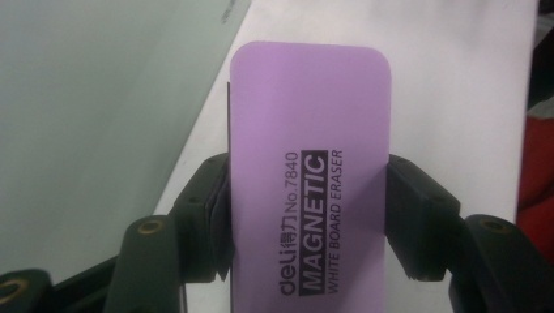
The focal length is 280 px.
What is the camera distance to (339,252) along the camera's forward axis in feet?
0.26

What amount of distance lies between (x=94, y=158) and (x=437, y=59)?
20.5 cm

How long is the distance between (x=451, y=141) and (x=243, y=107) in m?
0.15

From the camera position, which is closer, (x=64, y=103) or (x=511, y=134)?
(x=64, y=103)

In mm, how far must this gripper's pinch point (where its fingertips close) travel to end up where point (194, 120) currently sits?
82

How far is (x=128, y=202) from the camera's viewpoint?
13.5 centimetres

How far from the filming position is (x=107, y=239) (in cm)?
12.9

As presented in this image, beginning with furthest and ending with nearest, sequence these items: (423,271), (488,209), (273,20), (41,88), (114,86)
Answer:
(273,20) → (488,209) → (114,86) → (41,88) → (423,271)

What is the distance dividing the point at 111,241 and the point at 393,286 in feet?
0.47

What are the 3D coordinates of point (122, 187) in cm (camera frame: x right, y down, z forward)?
(-7.2, 1.4, 13.0)

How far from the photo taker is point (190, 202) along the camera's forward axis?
6.8cm

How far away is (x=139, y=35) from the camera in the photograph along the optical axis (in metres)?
0.12

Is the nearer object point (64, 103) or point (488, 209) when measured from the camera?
point (64, 103)

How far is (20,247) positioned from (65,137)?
41 millimetres

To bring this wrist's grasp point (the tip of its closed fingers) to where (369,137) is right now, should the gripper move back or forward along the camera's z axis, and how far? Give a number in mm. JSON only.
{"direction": "back", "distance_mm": 32}

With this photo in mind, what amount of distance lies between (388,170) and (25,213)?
0.398 ft

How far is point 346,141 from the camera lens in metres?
0.08

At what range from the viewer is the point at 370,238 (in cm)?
8.1

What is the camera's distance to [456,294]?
6.5 cm

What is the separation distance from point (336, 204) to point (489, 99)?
164 millimetres

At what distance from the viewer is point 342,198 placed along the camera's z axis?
0.08m

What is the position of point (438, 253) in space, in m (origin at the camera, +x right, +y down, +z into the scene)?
(0.040, 0.024, 0.070)

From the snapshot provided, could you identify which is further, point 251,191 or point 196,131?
point 196,131

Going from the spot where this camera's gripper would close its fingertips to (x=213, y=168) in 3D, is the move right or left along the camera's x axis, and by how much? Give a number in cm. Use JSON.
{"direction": "left", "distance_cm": 2.9}

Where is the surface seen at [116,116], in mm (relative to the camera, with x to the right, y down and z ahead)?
(-68, -17, 120)

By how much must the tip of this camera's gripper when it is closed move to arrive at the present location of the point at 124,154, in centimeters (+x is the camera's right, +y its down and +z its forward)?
(-7.8, -0.8, 1.4)

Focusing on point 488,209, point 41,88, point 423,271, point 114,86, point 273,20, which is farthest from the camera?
point 273,20
